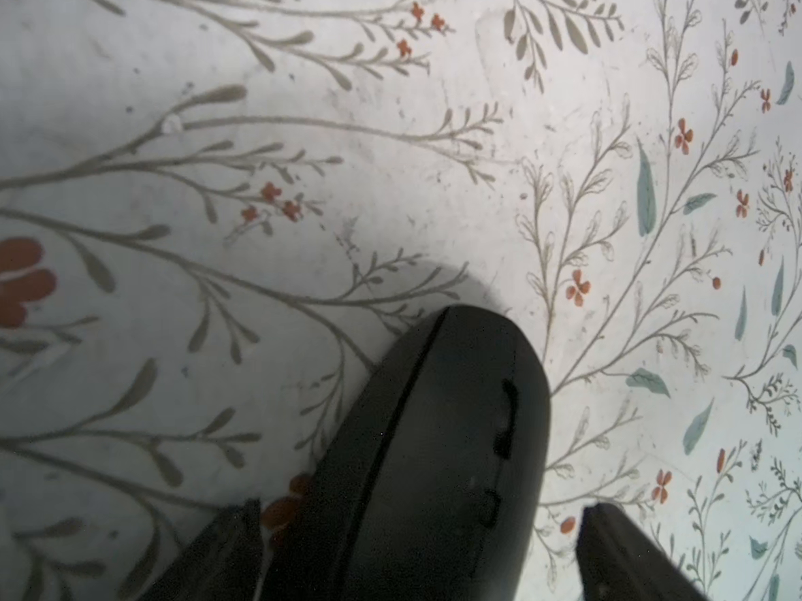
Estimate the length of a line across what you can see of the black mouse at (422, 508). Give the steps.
Actual size ≈ 5.0 cm
Opposite edges: (315, 477), (529, 540)
Size in pixels = √((529 − 315)² + (540 − 477)²) = 223 px
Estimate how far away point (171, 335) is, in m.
0.089
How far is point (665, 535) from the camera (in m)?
0.199
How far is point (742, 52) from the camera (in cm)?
21.3
